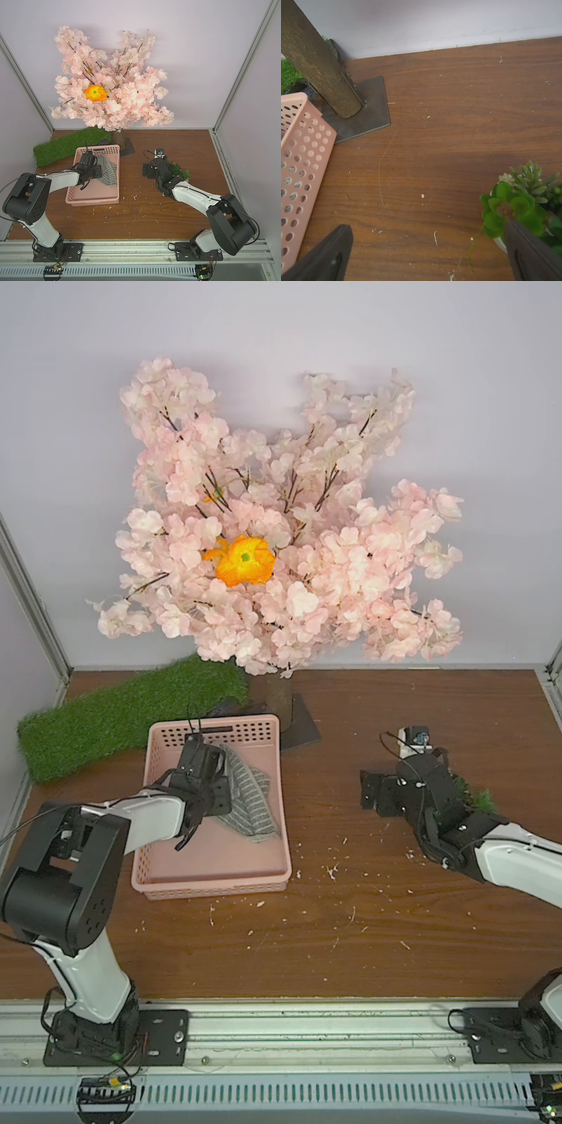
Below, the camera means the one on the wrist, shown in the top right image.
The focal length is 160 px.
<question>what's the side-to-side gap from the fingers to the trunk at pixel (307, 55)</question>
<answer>For the fingers to line up with the trunk at pixel (307, 55), the hand should shift 164 mm to the left.</answer>
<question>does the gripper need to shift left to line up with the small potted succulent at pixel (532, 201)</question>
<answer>No.</answer>
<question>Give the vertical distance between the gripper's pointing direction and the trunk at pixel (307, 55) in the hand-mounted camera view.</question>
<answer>The end-effector-frame vertical offset from the gripper line to the trunk at pixel (307, 55) comes out to 90 mm up.</answer>
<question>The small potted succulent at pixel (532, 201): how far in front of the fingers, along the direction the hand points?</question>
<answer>Only counting the approach direction, the small potted succulent at pixel (532, 201) is forward of the fingertip plane by 39 mm.</answer>
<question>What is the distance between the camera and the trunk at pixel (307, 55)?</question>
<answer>The distance between the camera and the trunk at pixel (307, 55) comes out to 225 mm.</answer>
